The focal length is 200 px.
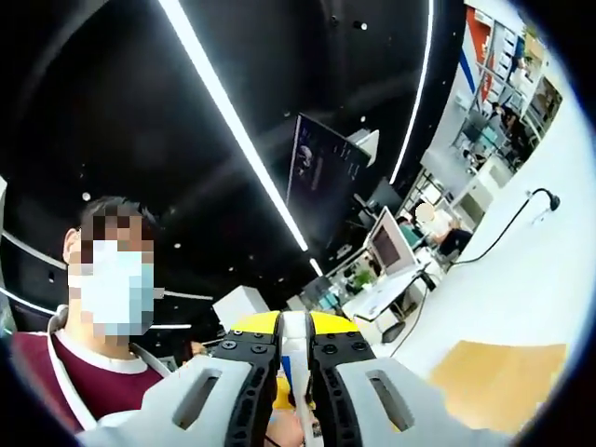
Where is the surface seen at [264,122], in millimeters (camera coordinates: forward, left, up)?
(2668, 457, 1550)

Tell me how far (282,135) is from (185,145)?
1553 mm

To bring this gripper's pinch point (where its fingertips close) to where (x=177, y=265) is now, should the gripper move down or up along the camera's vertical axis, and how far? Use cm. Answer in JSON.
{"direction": "down", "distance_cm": 83.4}

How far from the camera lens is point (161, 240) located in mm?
3028

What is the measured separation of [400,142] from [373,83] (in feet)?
7.67

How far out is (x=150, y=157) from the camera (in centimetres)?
199.1

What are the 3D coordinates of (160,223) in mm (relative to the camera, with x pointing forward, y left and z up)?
(2789, 2260, 34)

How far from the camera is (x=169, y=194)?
8.360 ft

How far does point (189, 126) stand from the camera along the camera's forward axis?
201.7 centimetres

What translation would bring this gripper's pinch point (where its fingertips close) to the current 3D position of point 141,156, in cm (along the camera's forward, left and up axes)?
(176.4, 201.2, 94.6)

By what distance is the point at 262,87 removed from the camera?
2217mm

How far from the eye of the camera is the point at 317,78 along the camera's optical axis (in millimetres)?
2448

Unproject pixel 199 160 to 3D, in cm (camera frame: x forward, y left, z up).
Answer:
(246.0, 133.7, 91.2)

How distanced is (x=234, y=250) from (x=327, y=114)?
3.42 meters

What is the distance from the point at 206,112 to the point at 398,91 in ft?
13.04

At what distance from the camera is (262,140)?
288.6 centimetres

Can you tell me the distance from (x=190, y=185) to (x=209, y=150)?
2.120ft

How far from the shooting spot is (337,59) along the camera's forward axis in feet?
7.42

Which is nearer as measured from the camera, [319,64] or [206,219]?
[319,64]

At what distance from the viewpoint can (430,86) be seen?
3.27 m

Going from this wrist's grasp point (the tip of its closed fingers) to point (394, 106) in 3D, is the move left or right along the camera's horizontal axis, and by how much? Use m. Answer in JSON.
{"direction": "right", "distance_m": 2.319}

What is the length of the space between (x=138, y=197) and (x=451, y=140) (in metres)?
7.20

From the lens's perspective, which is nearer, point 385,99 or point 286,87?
point 286,87

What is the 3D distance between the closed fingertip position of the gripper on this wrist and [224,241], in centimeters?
411.2
